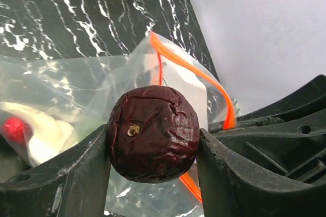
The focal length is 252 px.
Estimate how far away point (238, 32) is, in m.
0.726
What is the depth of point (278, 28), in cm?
66.2
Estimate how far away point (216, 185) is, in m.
0.094
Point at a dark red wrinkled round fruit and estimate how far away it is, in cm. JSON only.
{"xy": [153, 133], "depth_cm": 12.0}
